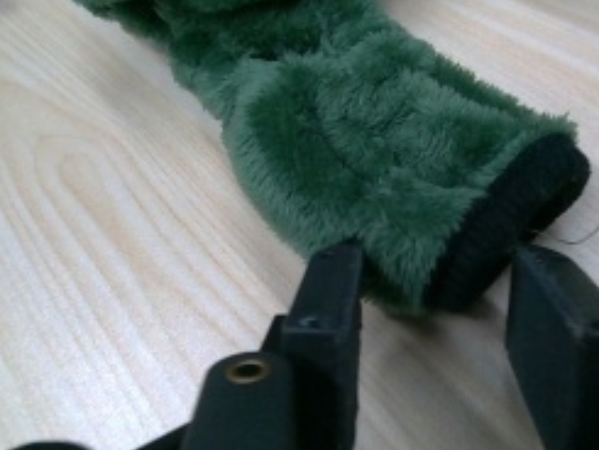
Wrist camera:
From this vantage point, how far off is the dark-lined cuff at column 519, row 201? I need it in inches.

3.6 in

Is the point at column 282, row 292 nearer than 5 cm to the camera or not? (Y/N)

N

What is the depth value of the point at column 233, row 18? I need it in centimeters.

16.1 cm

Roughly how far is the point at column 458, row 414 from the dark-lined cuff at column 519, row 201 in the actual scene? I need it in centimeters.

4.6 cm

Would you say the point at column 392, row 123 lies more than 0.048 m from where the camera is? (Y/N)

Y

